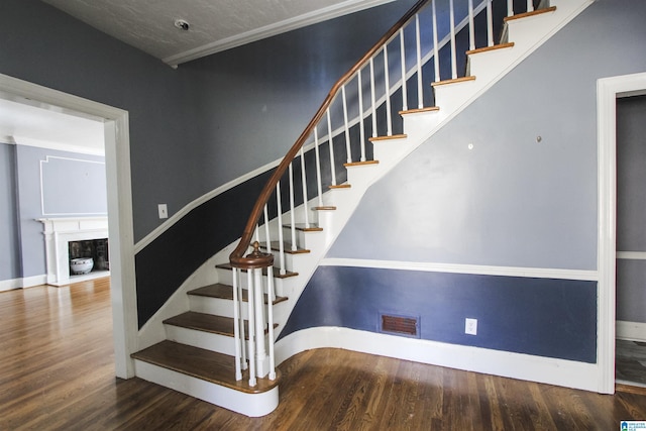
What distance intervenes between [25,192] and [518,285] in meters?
6.85

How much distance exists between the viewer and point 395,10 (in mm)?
2764

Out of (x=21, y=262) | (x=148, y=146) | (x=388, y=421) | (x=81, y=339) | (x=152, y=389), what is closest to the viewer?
(x=388, y=421)

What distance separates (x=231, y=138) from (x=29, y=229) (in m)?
4.40

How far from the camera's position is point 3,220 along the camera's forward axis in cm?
450

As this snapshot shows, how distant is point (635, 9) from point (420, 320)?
7.45 ft

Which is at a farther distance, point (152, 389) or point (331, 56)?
point (331, 56)

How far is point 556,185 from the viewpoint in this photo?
179 cm

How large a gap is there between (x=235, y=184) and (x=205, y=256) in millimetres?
789

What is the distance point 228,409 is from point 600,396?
87.7 inches

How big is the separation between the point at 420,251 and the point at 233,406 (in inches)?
62.1

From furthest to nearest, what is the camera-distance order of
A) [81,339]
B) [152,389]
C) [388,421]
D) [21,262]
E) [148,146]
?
1. [21,262]
2. [81,339]
3. [148,146]
4. [152,389]
5. [388,421]

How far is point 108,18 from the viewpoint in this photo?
1.89m

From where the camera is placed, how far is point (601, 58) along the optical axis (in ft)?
5.51

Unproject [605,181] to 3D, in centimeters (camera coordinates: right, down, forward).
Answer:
(167, -20, 169)

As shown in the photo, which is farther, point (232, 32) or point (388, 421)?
point (232, 32)

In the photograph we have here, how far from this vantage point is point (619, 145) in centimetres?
233

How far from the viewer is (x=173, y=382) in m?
1.92

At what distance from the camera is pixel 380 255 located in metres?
2.22

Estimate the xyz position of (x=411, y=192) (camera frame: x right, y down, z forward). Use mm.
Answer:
(652, -171, 2105)

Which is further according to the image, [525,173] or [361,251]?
[361,251]

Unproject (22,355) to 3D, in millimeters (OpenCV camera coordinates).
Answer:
(-2556, 1194, 2428)

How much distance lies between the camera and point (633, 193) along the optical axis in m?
2.35
